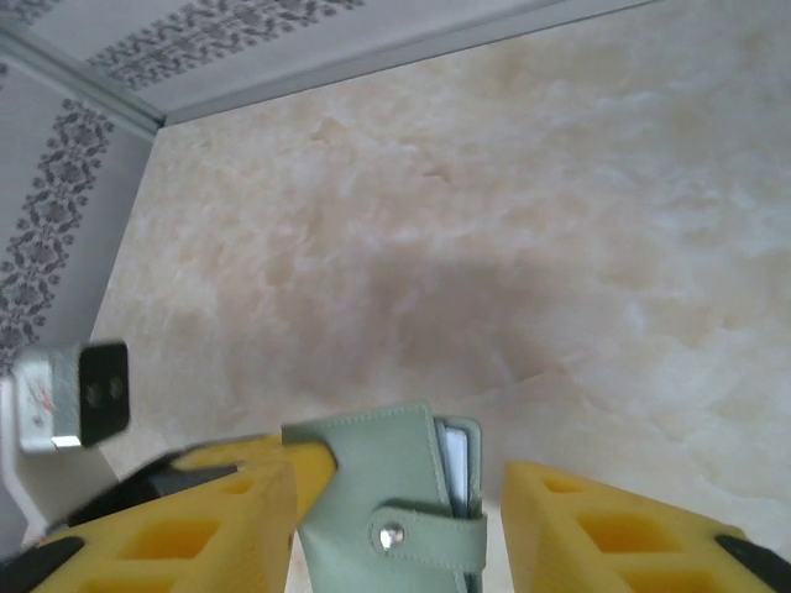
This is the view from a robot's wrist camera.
Query: Measure the sideways offset of the green card holder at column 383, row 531 from the jaws. Report lengths in mm. Roughly is fine.
Result: left: 5 mm
Query: How far does the TCP still need to travel forward to reach the level of the green card holder?
[A] 73 mm
[B] 35 mm
Result: [A]
Query: Point the gripper at the green card holder: going by the camera picture, up or down?
[A] down
[B] up
Result: [A]
